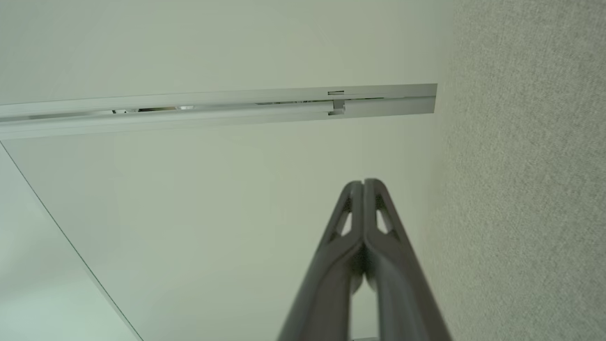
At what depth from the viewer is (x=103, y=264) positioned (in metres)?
0.936

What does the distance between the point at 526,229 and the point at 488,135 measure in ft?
0.262

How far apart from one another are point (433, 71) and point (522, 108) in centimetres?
52.2

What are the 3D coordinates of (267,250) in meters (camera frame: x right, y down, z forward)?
(-0.090, 0.210, 0.924)

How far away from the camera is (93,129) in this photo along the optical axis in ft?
2.370

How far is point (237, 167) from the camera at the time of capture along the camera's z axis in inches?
30.90

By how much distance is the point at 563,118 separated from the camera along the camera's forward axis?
16.2 centimetres

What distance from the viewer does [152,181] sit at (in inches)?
31.67

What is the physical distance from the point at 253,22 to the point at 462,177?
0.482 meters

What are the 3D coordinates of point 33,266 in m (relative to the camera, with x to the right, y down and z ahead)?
(-0.660, 0.237, 0.925)

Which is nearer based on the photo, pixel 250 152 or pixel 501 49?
pixel 501 49

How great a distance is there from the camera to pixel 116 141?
0.746 m

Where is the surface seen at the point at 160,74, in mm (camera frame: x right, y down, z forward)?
(-267, -182, 687)

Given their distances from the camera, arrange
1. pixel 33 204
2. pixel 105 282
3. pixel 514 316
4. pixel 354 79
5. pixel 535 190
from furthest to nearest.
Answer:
pixel 105 282, pixel 33 204, pixel 354 79, pixel 514 316, pixel 535 190

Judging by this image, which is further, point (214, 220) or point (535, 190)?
point (214, 220)

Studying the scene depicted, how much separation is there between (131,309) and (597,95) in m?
1.168

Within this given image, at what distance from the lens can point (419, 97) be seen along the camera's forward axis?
27.31 inches

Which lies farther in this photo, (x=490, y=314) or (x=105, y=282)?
(x=105, y=282)

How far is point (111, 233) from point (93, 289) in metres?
0.229

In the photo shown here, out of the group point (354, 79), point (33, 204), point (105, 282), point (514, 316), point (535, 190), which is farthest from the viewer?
point (105, 282)

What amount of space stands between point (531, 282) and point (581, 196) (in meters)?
0.077

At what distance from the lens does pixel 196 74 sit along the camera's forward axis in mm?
684

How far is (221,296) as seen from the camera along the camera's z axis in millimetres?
1007
